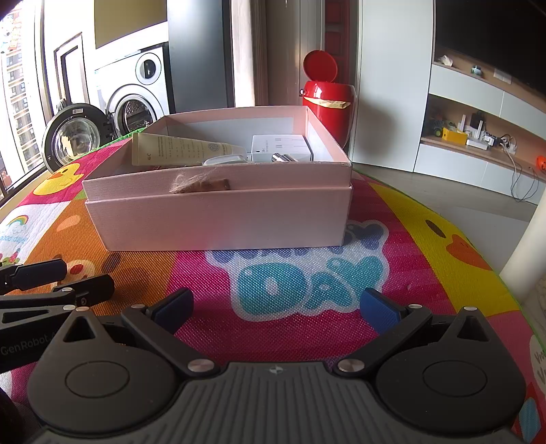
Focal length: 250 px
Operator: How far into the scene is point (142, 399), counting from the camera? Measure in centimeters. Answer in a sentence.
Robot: In camera coordinates, point (142, 399) has a depth of 4.0 centimetres.
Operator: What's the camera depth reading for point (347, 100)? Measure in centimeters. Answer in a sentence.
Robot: Point (347, 100) is at a depth of 102.0 centimetres.
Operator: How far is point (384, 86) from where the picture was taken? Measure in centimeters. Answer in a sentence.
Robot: Relative to the camera, point (384, 86) sits at a depth of 124.8 centimetres.
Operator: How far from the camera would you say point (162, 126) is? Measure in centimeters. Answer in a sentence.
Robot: Point (162, 126) sits 29.3 centimetres from the camera.
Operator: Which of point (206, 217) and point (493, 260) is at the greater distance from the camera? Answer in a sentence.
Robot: Of the two, point (206, 217) and point (493, 260), the farther is point (493, 260).
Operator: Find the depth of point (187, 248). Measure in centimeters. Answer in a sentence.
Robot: Point (187, 248) lies at roughly 18.6 centimetres from the camera.
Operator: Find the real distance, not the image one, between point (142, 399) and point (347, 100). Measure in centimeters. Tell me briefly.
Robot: Straight-line distance, point (142, 399) to point (347, 100): 121.2 centimetres.
